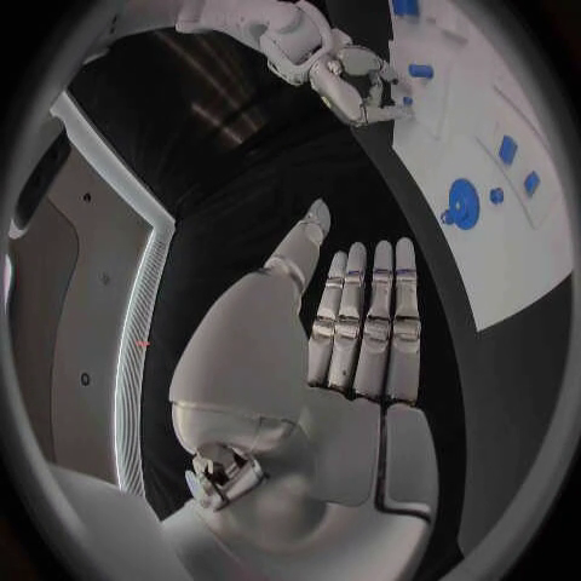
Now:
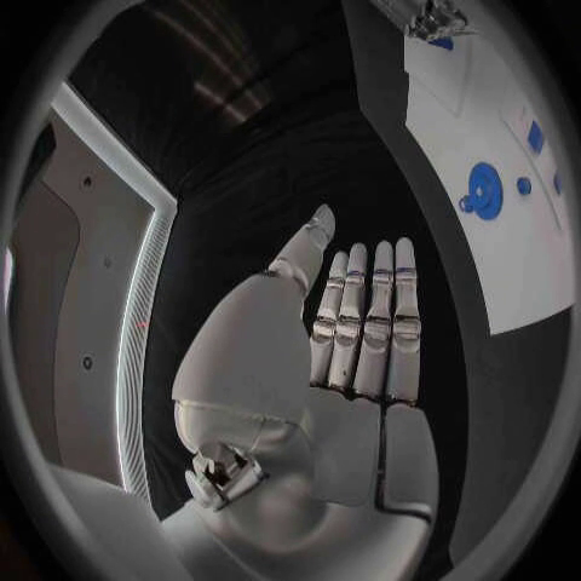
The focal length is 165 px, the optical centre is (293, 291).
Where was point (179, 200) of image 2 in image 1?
[178, 219]
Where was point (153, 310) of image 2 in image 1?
[151, 328]
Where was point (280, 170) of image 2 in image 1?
[275, 190]
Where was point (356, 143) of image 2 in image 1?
[348, 162]
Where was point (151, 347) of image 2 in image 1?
[150, 364]
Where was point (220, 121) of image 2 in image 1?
[218, 143]
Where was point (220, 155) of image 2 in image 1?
[218, 176]
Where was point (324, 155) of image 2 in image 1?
[318, 175]
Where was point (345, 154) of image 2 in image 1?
[337, 173]
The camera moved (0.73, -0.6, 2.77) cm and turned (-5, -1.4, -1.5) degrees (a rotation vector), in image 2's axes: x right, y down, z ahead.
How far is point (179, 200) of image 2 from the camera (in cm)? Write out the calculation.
In image 1: (178, 219)
Lens distortion: too large to triangulate
Depth ≈ 141.1 cm
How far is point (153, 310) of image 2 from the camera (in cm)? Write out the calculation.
In image 1: (151, 328)
Lens distortion: too large to triangulate
Depth ≈ 117.9 cm
